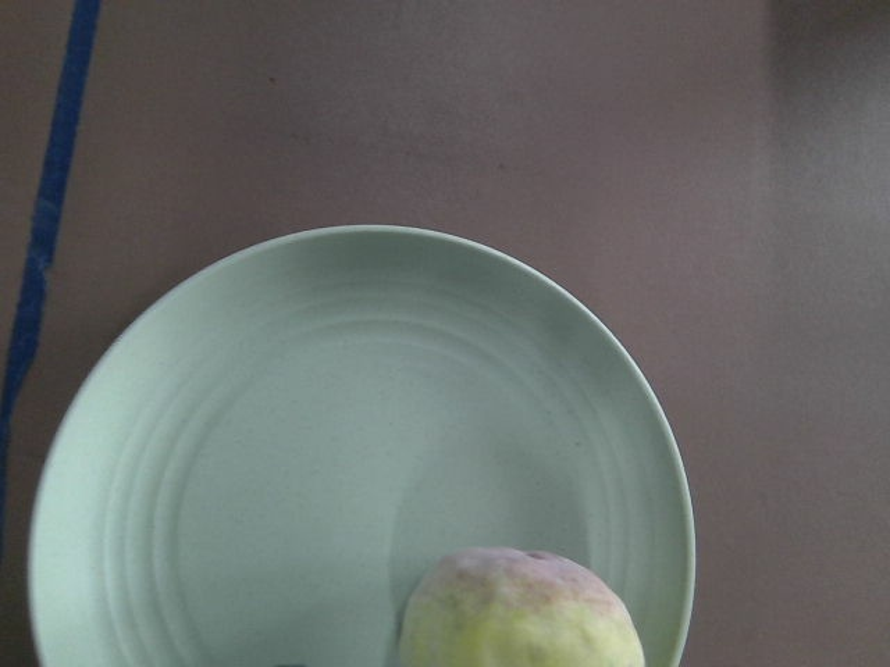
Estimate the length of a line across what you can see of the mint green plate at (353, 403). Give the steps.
Real size: about 22.0 cm
Edge pixels: (53, 446), (675, 446)
Apparent size = 675 - 53 = 622 px
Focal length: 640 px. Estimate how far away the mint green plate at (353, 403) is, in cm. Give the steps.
Distance from the camera = focal length * real size / apparent size = 640 * 22.0 / 622 = 22.6 cm
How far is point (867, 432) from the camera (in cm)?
27.9
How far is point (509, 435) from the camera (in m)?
0.25
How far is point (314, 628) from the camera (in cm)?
23.9
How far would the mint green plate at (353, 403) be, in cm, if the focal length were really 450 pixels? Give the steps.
Distance from the camera = focal length * real size / apparent size = 450 * 22.0 / 622 = 15.9 cm
